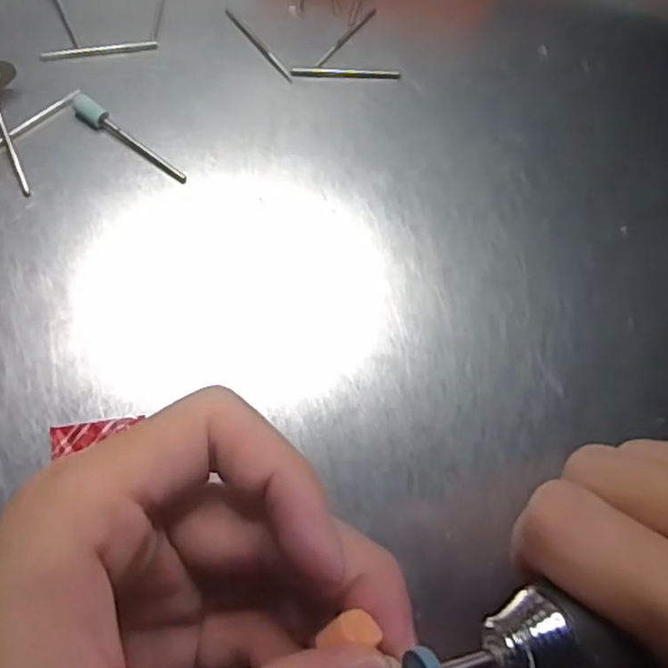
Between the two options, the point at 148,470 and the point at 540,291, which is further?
the point at 540,291

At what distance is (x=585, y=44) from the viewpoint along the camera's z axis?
0.331 metres

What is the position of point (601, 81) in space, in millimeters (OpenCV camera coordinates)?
(140, -136, 343)

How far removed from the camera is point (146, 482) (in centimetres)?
13.3

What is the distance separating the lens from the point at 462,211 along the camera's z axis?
390 mm

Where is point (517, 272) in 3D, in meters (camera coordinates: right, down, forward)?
(0.106, -0.039, 0.394)

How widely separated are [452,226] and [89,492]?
0.306 metres

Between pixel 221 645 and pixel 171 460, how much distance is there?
0.053m

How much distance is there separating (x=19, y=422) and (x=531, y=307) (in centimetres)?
30.1

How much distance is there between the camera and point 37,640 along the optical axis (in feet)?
0.390

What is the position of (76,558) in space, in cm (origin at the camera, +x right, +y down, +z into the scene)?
(-4.8, 4.0, 12.4)

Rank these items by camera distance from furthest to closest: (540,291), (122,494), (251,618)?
(540,291), (251,618), (122,494)

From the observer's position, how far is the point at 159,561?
14.4 centimetres

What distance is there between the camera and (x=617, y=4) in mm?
317

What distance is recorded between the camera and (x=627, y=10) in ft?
1.040

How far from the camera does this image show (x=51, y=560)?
12.2cm

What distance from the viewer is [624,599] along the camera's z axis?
0.449ft

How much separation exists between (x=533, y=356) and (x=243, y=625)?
0.282 m

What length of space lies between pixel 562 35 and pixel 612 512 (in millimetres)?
271

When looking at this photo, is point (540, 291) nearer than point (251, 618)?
No

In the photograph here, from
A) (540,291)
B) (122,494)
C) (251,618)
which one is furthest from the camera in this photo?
(540,291)
